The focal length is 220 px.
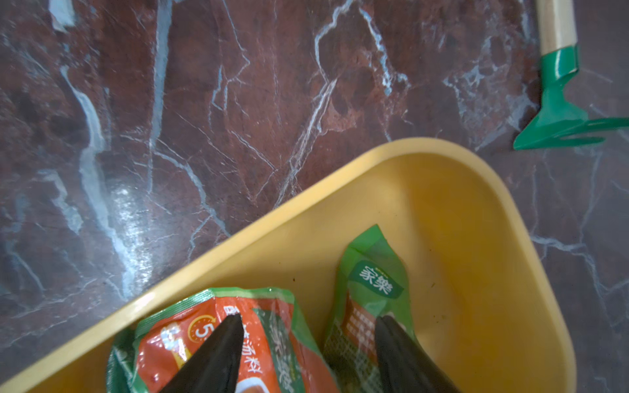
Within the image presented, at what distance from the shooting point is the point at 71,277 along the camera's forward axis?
0.418 ft

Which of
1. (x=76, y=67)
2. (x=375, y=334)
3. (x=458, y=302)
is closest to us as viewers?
(x=375, y=334)

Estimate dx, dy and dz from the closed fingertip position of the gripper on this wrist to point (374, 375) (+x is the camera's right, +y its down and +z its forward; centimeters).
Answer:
(3.0, 2.5, 0.5)

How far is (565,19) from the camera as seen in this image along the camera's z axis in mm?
148

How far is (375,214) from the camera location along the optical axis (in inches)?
5.88

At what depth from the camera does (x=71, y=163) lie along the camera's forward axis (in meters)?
0.125

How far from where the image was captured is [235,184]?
13.9 cm

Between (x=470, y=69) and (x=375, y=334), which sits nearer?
(x=375, y=334)

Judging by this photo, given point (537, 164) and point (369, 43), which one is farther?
point (537, 164)

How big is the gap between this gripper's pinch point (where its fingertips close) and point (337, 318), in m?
0.041

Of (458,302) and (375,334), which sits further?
(458,302)

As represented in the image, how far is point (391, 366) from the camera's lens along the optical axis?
77 mm

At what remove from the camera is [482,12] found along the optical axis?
0.521 feet

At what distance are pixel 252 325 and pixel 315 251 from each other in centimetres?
5.5

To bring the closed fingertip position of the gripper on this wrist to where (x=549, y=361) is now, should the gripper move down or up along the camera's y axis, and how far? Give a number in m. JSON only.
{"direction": "down", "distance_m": 0.021}

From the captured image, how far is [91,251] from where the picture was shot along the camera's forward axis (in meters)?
0.128

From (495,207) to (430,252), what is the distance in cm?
6.6

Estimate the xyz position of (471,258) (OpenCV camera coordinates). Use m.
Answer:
(0.091, 0.032, 0.122)

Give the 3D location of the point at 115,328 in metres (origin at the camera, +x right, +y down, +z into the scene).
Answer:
(-0.064, 0.040, 0.073)

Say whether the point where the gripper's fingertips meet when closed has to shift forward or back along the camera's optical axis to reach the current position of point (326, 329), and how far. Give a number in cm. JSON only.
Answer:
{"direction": "forward", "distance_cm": 4.5}

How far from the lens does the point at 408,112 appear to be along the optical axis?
15.4 cm

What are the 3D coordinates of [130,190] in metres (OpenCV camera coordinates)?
(-0.104, -0.004, 0.130)

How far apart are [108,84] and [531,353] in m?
0.262

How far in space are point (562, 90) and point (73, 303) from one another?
351mm

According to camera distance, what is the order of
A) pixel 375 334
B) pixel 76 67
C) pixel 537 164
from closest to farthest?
pixel 375 334, pixel 76 67, pixel 537 164

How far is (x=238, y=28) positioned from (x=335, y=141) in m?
0.087

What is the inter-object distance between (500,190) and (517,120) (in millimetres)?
123
